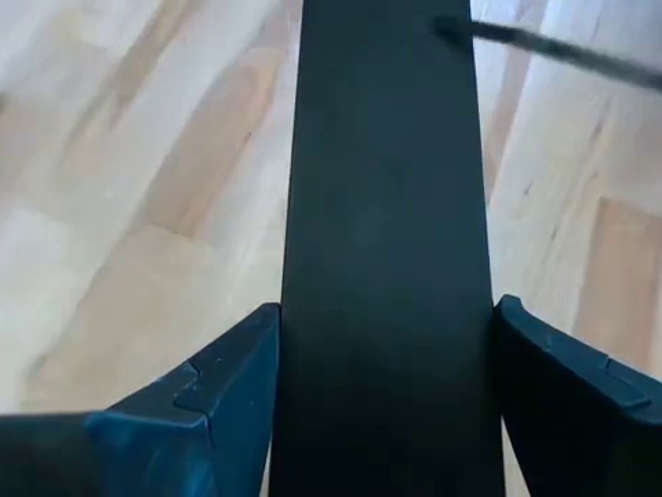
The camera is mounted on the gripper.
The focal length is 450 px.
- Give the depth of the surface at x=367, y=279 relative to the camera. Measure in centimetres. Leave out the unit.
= 9.8
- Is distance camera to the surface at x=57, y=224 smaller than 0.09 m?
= No
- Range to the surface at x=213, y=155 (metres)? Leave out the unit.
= 0.192
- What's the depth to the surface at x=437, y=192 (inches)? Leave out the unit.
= 4.0
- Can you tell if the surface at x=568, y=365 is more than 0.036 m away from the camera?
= Yes
